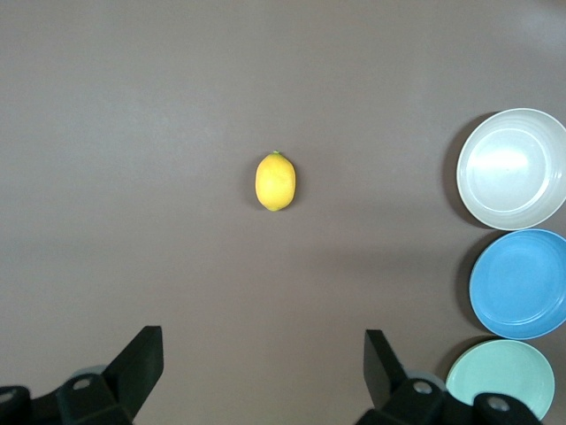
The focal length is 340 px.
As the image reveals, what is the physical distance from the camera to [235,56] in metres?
0.541

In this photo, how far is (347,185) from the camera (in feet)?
1.884

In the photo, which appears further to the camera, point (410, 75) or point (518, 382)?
point (518, 382)

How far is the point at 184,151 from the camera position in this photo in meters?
0.559

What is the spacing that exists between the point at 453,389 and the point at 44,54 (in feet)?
2.932

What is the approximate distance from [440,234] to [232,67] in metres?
0.445

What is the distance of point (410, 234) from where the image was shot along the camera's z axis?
23.17 inches

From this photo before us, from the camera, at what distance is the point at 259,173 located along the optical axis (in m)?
0.520

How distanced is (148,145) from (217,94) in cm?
14.0

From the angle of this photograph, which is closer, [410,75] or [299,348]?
[410,75]

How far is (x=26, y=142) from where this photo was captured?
1.806 feet

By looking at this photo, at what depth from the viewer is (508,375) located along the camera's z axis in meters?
0.623

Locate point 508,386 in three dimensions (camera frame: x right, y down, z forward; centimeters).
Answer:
(41.1, 31.3, 62.5)

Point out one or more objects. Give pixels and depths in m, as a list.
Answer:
- beige plate (512, 167): 0.567 m

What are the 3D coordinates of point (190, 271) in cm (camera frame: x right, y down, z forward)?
(-16.3, 9.4, 58.8)

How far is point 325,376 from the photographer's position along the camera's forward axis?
24.49 inches

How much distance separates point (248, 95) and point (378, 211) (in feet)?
0.940

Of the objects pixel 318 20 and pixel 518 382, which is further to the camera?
pixel 518 382
